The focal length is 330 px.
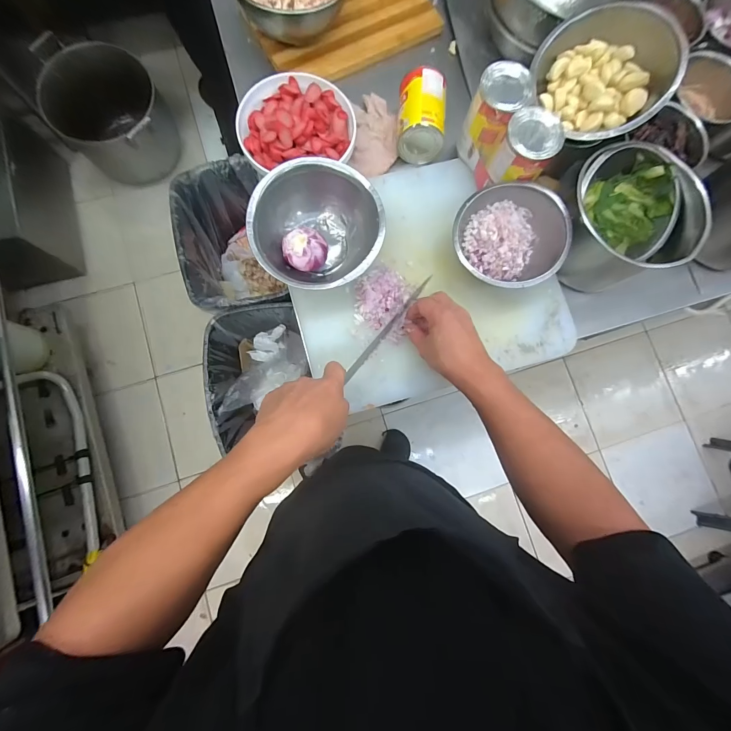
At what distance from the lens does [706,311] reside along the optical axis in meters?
1.13

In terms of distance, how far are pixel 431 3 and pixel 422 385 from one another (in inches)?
26.38

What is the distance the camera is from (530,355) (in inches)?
18.70

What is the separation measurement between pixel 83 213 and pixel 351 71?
131.0 cm

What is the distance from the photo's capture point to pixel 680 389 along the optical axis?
56.57 inches

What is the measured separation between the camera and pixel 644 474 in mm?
1386

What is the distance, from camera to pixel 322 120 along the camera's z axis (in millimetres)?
471

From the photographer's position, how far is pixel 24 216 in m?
1.03

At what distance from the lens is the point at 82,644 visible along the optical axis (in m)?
0.20

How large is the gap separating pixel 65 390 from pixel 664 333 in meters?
2.23

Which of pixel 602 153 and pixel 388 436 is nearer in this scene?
pixel 602 153

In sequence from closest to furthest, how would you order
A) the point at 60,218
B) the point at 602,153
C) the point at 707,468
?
1. the point at 602,153
2. the point at 60,218
3. the point at 707,468

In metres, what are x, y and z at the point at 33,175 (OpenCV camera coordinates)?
(-1.130, -0.647, 1.123)

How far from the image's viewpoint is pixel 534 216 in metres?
0.47

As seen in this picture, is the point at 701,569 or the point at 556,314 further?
the point at 701,569

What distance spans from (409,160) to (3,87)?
1.51m

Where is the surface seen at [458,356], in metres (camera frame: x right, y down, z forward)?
(0.106, -0.010, 0.377)

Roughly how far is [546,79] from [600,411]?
1338 mm

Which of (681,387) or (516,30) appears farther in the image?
(681,387)

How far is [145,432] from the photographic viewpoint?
120.3 centimetres

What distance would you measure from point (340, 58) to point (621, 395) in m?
1.56

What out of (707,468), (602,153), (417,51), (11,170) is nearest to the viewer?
(602,153)

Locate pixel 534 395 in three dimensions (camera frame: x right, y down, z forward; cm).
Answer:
(71.4, 12.6, 139.1)
